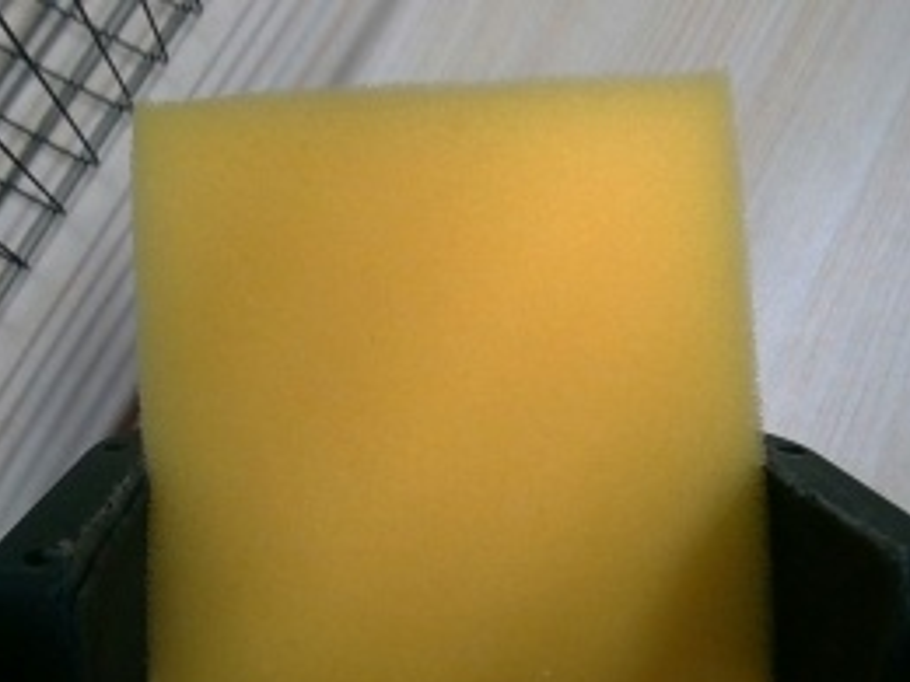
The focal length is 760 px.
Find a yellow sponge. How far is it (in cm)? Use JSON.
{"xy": [446, 456], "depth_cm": 8.0}
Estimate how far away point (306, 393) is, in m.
0.08
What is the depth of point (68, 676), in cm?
6.6
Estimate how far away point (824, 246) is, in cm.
16.2
